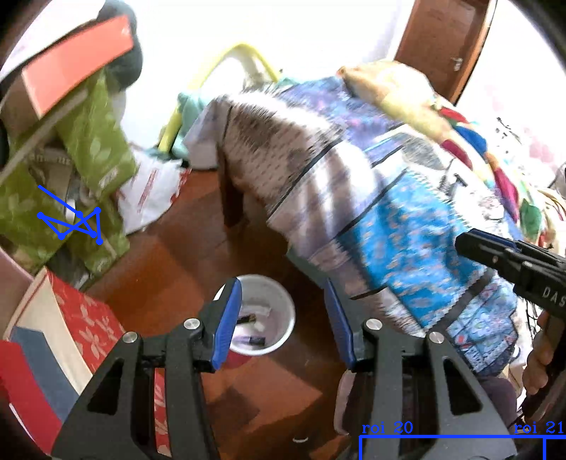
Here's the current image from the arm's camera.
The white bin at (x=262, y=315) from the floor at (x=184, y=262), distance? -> ~32.2 centimeters
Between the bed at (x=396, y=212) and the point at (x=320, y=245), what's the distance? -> The distance is about 14.1 centimeters.
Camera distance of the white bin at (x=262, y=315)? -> About 59.9 centimeters from the camera.
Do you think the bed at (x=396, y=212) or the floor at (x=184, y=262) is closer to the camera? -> The nearer one is the bed.
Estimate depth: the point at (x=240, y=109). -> The point at (x=240, y=109) sits about 36.4 centimeters away.
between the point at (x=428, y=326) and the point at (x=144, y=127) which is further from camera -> My answer is the point at (x=144, y=127).
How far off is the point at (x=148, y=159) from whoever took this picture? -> Looks like 62.1 centimeters.
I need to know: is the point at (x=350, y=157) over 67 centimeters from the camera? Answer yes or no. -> no
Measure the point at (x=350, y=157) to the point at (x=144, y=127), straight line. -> 91.7 centimeters or so.
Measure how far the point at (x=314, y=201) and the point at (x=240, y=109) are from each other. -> About 22.7 centimeters.
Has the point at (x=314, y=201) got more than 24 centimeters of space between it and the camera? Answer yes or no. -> yes
